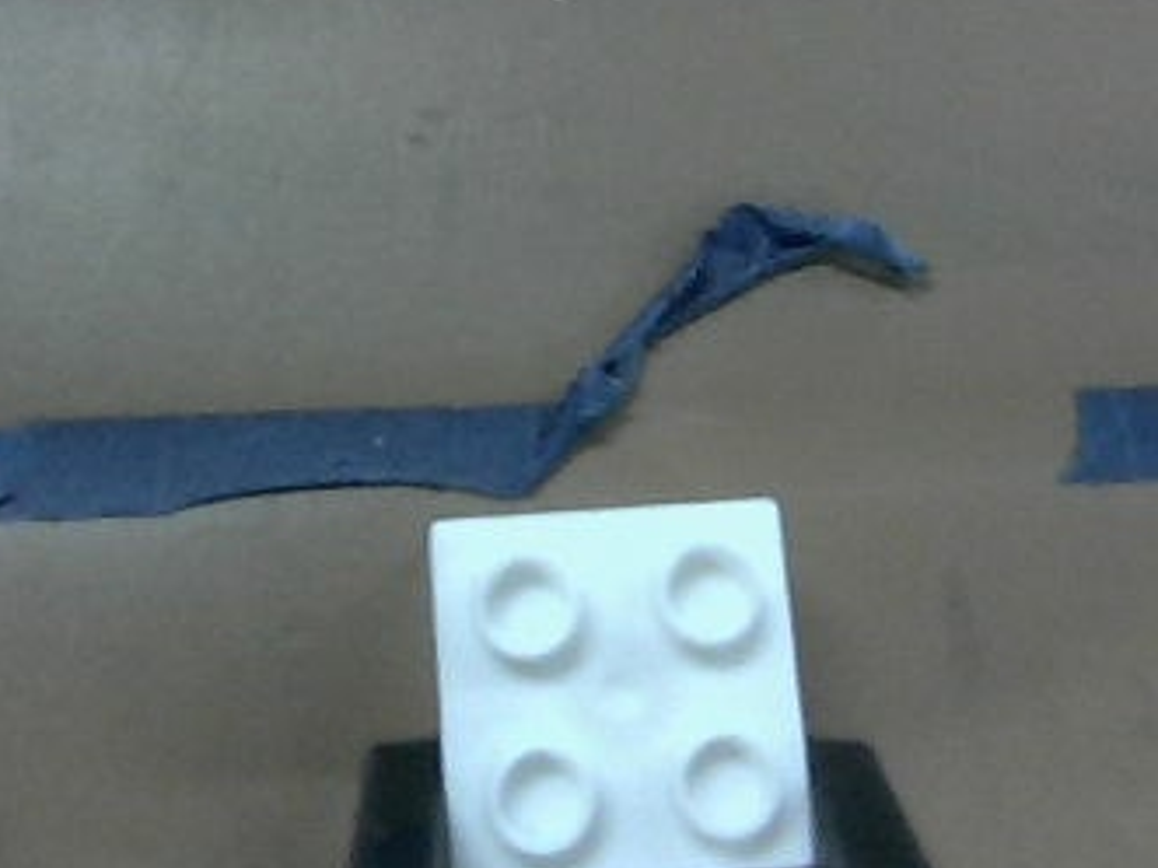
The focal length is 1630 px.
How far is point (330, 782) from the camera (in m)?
0.159
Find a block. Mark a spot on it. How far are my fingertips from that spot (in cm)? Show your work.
Where the fingertips would meet: pixel (620, 845), depth ≈ 16.0 cm
Block: pixel (620, 715), depth ≈ 14.4 cm
Ahead = object depth - fingertip depth = 14.4 - 16.0 = -1.6 cm
Right of the fingertips ≈ -0.1 cm
Down from the fingertips ≈ -1.7 cm
Total distance = √(ahead² + right² + down²) = √((-1.6)² + (-0.1)² + (-1.7)²) = 2.3 cm
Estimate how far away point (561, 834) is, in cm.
13.9
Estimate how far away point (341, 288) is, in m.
0.171
